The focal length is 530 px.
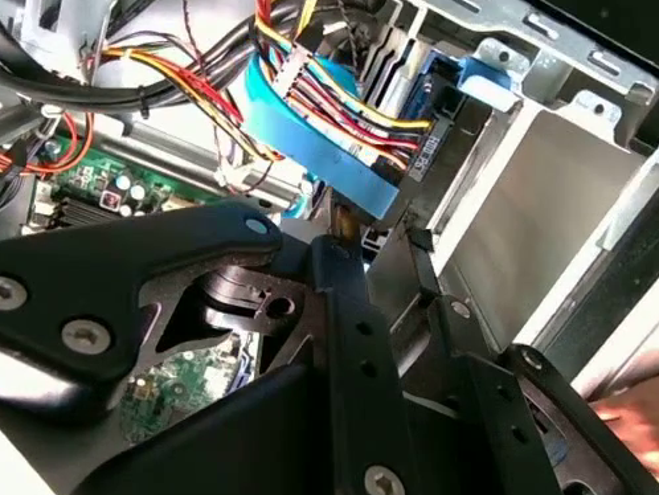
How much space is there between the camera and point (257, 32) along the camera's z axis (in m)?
0.154

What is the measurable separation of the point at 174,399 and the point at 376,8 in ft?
1.005

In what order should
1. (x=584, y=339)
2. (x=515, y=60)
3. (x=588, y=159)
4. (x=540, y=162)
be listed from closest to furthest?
1. (x=515, y=60)
2. (x=584, y=339)
3. (x=588, y=159)
4. (x=540, y=162)

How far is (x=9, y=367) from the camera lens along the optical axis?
62 mm

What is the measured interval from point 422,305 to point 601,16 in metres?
0.090

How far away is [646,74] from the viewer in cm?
15.0

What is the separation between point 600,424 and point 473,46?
111mm

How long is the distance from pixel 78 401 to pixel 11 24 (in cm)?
28.2

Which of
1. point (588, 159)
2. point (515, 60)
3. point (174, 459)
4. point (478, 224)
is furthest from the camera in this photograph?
point (478, 224)

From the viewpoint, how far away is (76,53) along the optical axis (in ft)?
0.812

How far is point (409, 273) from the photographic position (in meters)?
0.137

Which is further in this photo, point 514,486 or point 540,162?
point 540,162

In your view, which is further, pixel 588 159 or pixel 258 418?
pixel 588 159

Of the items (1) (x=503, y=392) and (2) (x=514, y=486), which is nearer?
(2) (x=514, y=486)

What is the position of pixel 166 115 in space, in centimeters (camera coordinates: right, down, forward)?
(-9.8, -7.9, 31.8)

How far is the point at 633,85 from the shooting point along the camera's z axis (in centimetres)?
15.4

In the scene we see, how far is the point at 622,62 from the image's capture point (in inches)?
5.83

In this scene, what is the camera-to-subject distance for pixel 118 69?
306mm

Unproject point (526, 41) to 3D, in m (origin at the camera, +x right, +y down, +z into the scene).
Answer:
(0.059, -0.061, 0.156)

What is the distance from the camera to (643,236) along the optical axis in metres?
0.167

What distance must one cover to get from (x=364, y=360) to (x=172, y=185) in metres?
0.266

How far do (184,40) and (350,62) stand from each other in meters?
0.094

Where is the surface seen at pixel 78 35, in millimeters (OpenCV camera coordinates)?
(-115, -97, 244)
